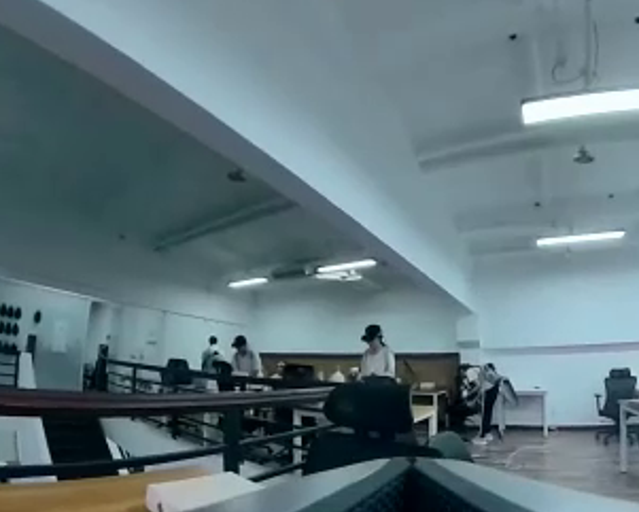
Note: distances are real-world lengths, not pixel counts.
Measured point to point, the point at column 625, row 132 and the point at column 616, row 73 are 2.0ft apart.
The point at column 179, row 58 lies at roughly 4.2ft from the camera.
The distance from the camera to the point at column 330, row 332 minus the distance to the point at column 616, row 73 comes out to 12.4ft.
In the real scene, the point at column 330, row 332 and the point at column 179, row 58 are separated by 16.2ft, point to point.
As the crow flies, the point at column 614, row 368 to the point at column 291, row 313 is 18.0ft.
